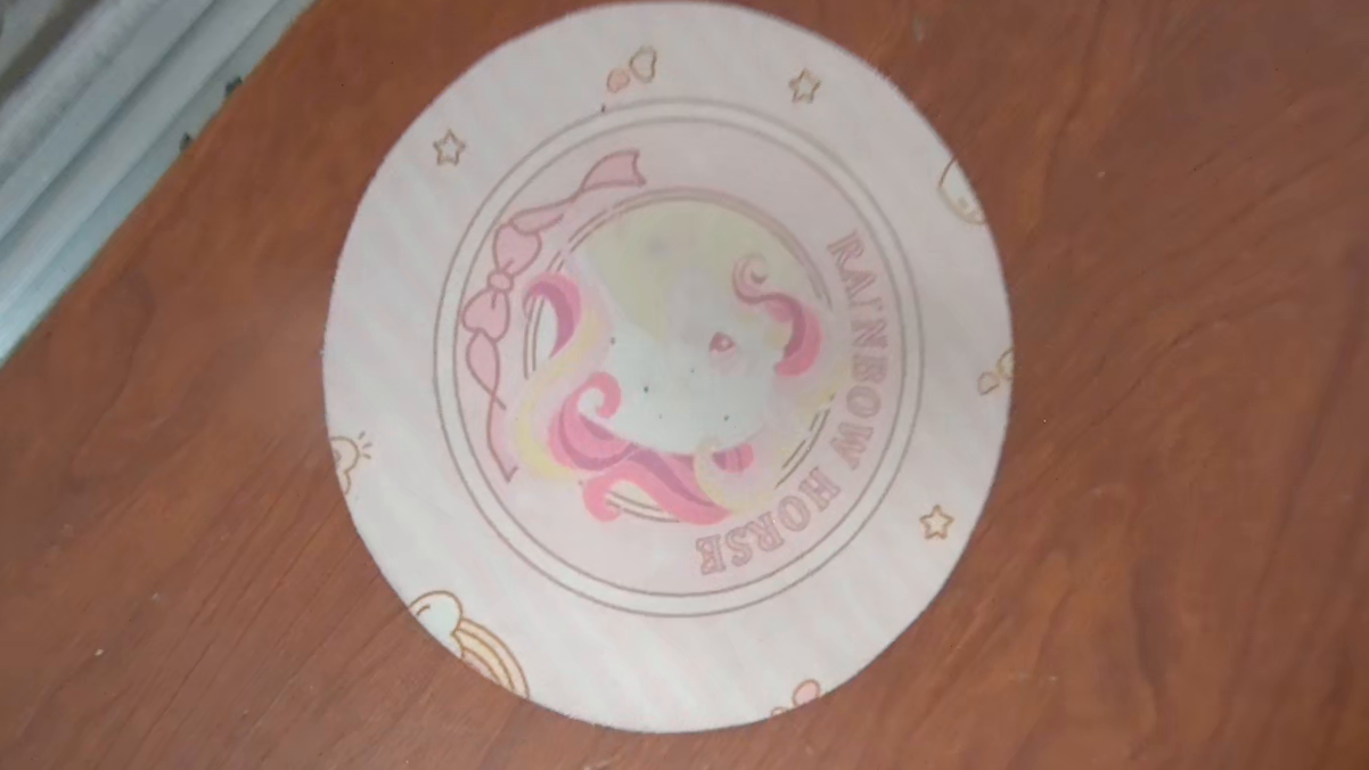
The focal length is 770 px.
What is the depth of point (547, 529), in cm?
19.7
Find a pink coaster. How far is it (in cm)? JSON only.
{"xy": [667, 344], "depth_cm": 20.3}
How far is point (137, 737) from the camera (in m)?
0.19
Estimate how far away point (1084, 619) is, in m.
0.20
